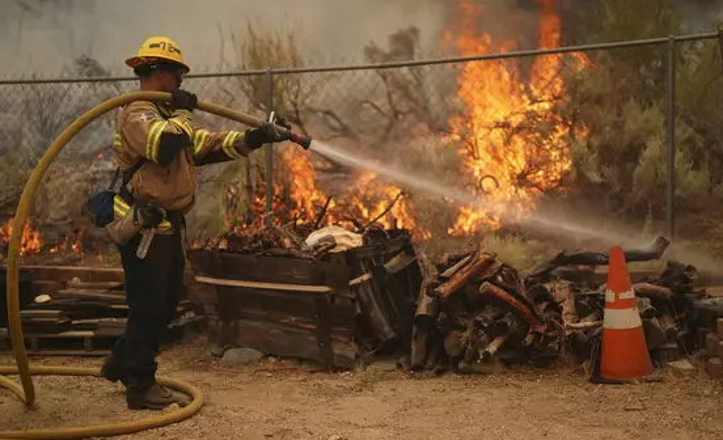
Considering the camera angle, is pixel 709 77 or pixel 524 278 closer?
pixel 524 278

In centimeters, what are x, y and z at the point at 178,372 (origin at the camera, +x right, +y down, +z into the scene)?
(-153, 128, 664)

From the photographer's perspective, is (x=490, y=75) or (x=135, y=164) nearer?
(x=135, y=164)

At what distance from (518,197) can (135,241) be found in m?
5.65

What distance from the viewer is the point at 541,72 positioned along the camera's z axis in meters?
10.8

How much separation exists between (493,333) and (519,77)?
5.25 metres

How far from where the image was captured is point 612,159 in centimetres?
987

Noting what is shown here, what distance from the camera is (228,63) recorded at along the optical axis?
1337 cm

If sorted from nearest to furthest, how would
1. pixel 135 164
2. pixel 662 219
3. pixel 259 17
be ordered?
1. pixel 135 164
2. pixel 662 219
3. pixel 259 17

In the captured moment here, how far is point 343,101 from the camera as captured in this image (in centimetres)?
1147

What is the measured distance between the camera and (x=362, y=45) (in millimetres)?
13252

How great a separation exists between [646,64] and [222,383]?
24.6 feet

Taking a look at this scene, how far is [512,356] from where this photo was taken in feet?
20.6

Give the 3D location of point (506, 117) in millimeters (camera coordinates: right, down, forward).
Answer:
(1868, -1327, 10087)

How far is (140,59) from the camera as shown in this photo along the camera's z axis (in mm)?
5295

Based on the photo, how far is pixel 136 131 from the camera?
16.5ft

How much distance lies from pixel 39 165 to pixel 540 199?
6.63m

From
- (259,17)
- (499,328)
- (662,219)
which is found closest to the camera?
(499,328)

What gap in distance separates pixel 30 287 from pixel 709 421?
6.60m

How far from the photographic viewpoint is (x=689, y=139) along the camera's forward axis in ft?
32.6

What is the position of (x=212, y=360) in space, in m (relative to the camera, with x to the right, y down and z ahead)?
(-1.31, 1.24, 6.97)

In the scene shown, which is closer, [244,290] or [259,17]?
[244,290]

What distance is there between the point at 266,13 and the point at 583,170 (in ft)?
21.4
